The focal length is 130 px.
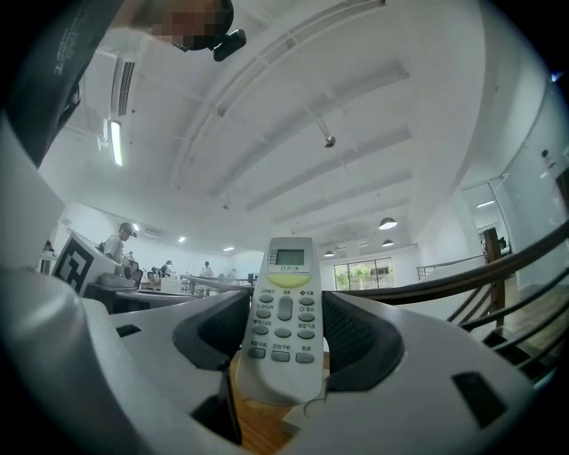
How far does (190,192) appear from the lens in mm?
3925

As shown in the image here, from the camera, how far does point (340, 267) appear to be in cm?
681.8

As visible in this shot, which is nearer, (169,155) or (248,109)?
(248,109)

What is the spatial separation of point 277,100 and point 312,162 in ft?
5.766

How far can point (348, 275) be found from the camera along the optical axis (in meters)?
6.591

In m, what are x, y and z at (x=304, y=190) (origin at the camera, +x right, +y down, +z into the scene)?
(0.632, -1.184, 4.341)

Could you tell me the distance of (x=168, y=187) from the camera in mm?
3417

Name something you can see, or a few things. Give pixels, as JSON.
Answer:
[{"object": "small screen", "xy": [291, 258]}]

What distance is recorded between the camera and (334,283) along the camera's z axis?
666.4cm

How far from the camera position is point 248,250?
649.5 centimetres

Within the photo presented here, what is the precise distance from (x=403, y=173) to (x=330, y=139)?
333.5cm

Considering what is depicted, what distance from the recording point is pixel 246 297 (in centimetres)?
9.1

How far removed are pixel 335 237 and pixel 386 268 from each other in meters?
3.155

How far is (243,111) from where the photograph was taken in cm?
193.6

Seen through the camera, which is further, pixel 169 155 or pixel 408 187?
pixel 408 187

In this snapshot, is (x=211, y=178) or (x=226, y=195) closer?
(x=211, y=178)

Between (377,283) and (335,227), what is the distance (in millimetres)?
3742

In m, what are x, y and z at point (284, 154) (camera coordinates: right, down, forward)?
(-0.011, -1.762, 3.051)
